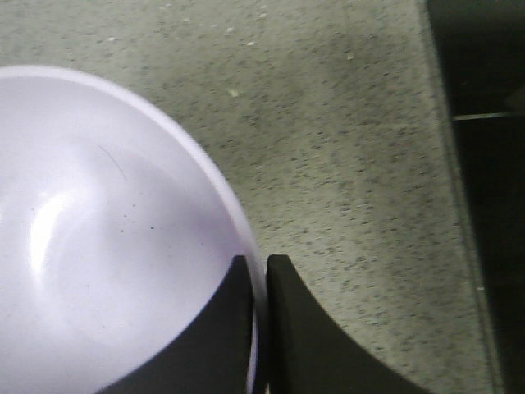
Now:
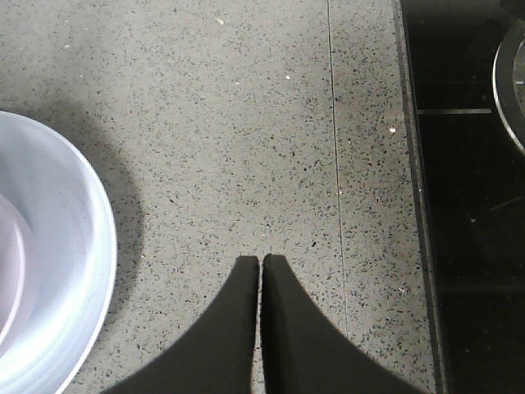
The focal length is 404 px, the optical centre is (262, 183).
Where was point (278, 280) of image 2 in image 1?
on the gripper
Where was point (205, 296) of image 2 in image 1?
out of view
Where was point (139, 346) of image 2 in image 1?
out of view
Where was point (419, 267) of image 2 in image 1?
[484, 384]
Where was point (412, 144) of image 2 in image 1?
[466, 235]
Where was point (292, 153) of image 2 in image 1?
[329, 252]
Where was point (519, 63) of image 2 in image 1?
out of view
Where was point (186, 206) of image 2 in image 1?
hidden
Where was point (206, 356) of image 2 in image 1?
on the gripper
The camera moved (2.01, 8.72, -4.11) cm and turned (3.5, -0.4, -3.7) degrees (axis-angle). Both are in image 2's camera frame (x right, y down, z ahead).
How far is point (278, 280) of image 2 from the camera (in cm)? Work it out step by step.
Same point in image 1: it moves with the camera, so can't triangulate
Depth by eye ≈ 9.9 cm
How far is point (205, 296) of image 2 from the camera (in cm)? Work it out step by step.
Same point in image 1: out of view, so can't triangulate
Depth by eye ≈ 27.6 cm
